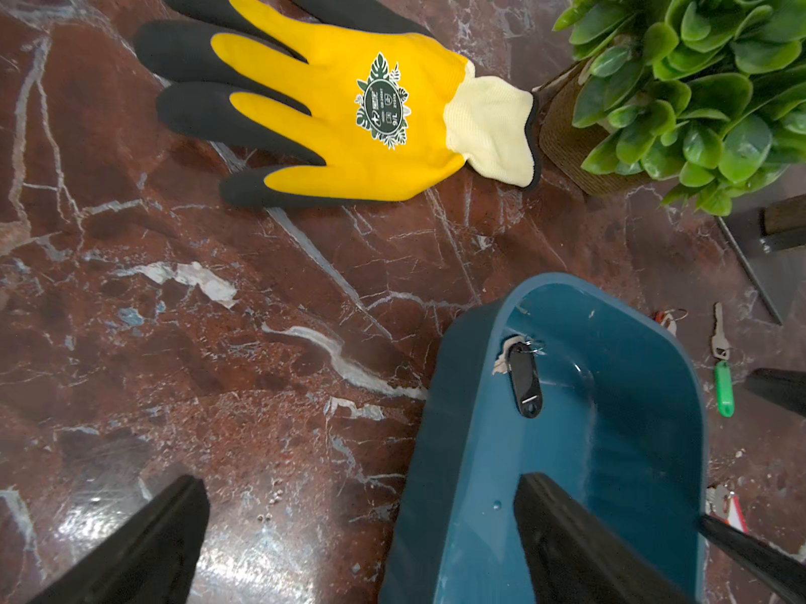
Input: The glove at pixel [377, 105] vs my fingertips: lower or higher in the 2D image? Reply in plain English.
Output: In the 2D image, the glove at pixel [377, 105] appears higher than the fingertips.
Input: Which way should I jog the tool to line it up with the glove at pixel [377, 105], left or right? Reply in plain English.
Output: From the hand's current position, the glove at pixel [377, 105] is to the right.
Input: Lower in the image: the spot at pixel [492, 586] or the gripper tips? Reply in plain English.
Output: In the image, the spot at pixel [492, 586] appears lower than the gripper tips.
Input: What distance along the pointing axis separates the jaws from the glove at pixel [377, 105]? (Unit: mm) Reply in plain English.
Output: The remaining forward travel before the fingers are even with the glove at pixel [377, 105] is 162 mm.
